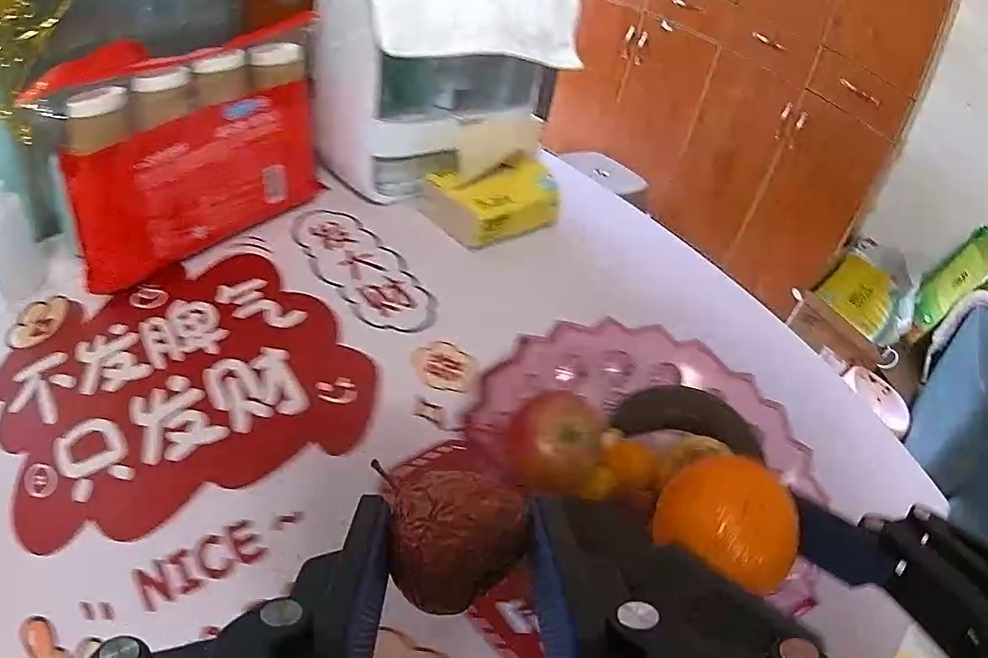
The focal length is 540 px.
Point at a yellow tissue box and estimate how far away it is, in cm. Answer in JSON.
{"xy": [519, 198], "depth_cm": 56.6}
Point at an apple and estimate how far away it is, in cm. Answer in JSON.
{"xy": [553, 437], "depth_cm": 31.8}
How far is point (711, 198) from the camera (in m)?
1.77
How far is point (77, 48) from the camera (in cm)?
41.4
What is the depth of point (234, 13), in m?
0.51
